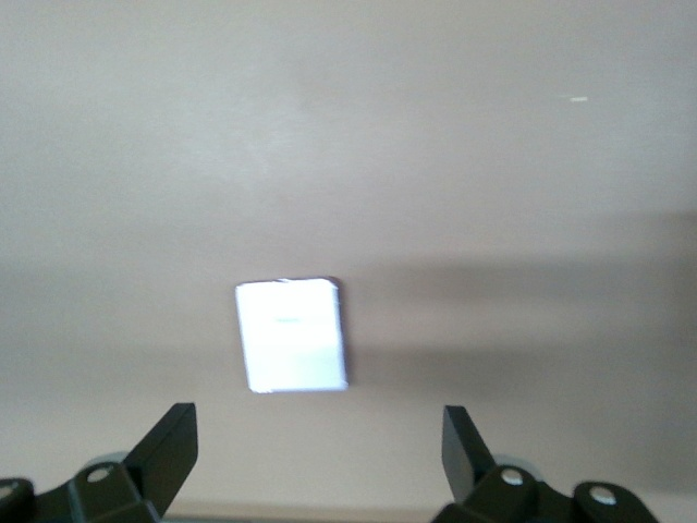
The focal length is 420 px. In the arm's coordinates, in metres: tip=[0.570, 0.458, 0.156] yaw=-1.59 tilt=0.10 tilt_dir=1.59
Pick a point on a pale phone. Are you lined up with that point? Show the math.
Pale phone: at (291, 336)
Where the gripper would land: (355, 316)
Gap right in the picture ≈ -0.051 m
Gap up in the picture ≈ -0.016 m
Picture right, in the arm's axes = (cos(yaw), sin(yaw)) = (cos(-1.59), sin(-1.59)) = (-0.019, -1.000)
Picture up, in the arm's axes = (-sin(yaw), cos(yaw)) = (1.000, -0.019)
Move = gap right × picture right + gap up × picture up = -0.051 × (-0.019, -1.000) + (-0.016) × (1.000, -0.019) = (-0.015, 0.051) m
Target = tip + move = (0.570, 0.458) + (-0.015, 0.051) = (0.555, 0.509) m
Distance to move = √((-0.015)² + 0.051²) = 0.053 m
Lined up (within 0.02 m)? 0.053 ≥ 0.02, so no
